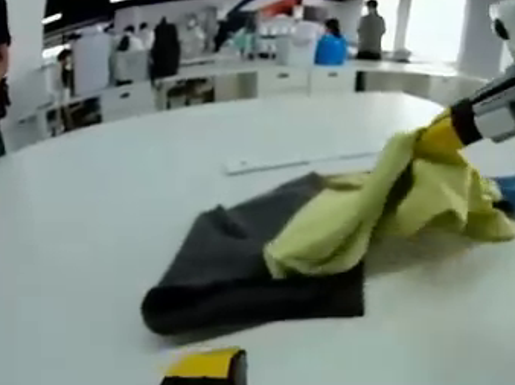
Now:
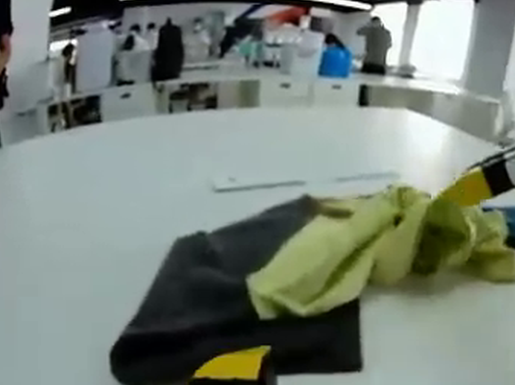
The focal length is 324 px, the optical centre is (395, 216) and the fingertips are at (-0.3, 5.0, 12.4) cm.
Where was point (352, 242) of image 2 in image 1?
[357, 211]
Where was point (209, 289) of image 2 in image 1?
[229, 254]
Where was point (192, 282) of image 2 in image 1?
[214, 248]
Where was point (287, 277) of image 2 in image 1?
[298, 243]
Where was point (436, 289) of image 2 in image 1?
[432, 248]
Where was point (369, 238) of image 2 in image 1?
[371, 204]
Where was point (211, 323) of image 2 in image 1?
[232, 280]
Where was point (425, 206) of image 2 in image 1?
[421, 172]
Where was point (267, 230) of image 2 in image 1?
[279, 204]
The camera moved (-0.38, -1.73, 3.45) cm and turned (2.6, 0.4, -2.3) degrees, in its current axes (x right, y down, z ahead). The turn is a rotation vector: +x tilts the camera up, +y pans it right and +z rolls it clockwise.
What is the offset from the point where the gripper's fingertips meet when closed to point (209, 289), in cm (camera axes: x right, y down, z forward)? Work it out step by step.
Same point in image 1: (229, 254)
Lens distortion: too large to triangulate
Depth ≈ 21.3 cm
Right of the camera ≈ -14.2 cm
Down from the camera ≈ 5.6 cm
Offset = (right, down, depth) - fingertips = (-14.2, 5.6, 21.3) - (-0.3, 5.0, 12.4) = (-13.9, 0.6, 8.9) cm
Is that point where the fingertips would close? no
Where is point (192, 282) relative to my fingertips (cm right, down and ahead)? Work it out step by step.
Same point in image 1: (214, 248)
Lens distortion: too large to triangulate
Depth ≈ 21.4 cm
Right of the camera ≈ -15.9 cm
Down from the camera ≈ 5.2 cm
Offset = (right, down, depth) - fingertips = (-15.9, 5.2, 21.4) - (-0.3, 5.0, 12.4) = (-15.6, 0.2, 9.0) cm
Is that point where the fingertips would close? no
